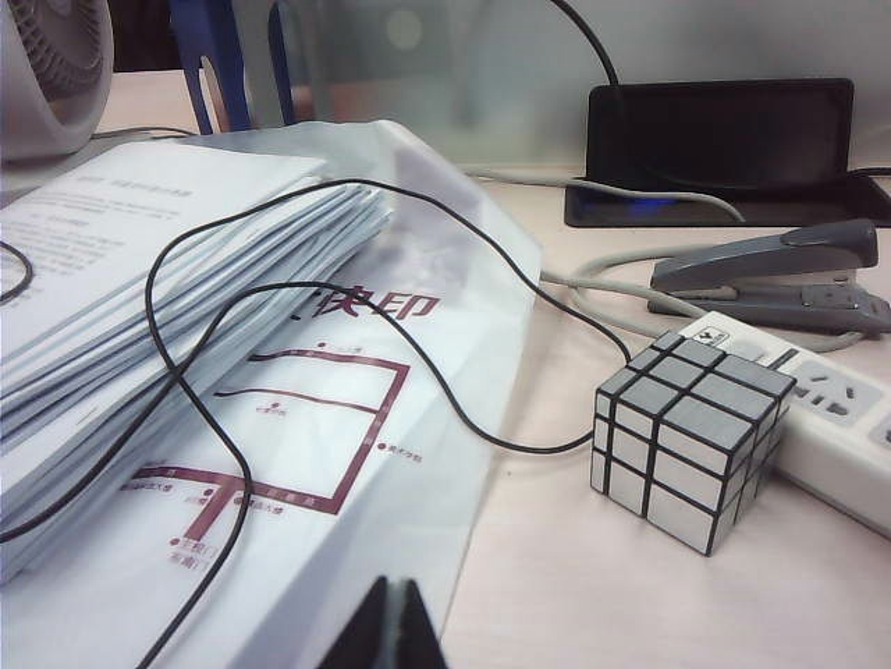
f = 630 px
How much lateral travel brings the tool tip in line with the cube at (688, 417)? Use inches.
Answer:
To line the gripper up with the cube at (688, 417), it needs to move 3.7 inches to the right.
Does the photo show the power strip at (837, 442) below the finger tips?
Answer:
No.
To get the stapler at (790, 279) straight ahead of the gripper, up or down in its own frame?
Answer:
In the tool frame, pointing straight at the stapler at (790, 279) requires the gripper to move down.
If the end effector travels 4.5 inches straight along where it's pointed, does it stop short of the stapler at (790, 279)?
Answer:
Yes.
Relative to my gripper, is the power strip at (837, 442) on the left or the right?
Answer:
The power strip at (837, 442) is positioned to the gripper's right.
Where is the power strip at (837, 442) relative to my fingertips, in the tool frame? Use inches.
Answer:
Measured from the fingertips in the gripper's own frame, the power strip at (837, 442) lies 6.3 inches to the right, 3.2 inches down and 5.5 inches forward.
